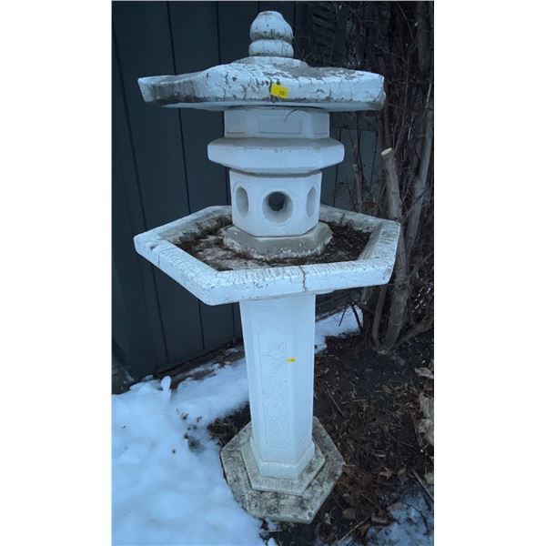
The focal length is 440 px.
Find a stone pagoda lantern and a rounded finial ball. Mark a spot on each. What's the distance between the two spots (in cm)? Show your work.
Stone pagoda lantern: pixel (273, 251), depth ≈ 97.8 cm
Rounded finial ball: pixel (270, 35), depth ≈ 85.6 cm
Offset in the image plane ≈ 41.7 cm
Depth offset = 97.8 - 85.6 = 12.2 cm
Total distance = √(offset in the image plane² + depth offset²) = √(41.7² + 12.2²) = 43.4 cm
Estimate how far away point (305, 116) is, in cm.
90.9
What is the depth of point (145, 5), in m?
1.294
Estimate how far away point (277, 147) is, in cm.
88.5
